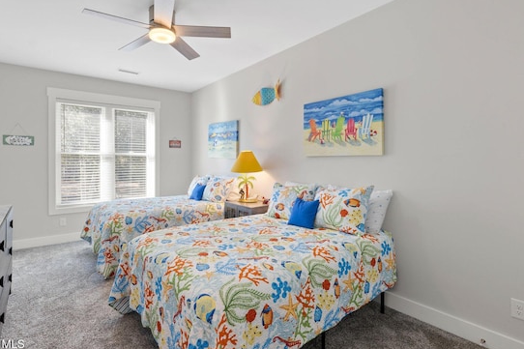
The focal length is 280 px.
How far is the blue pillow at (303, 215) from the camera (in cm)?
247.8
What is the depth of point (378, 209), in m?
2.39
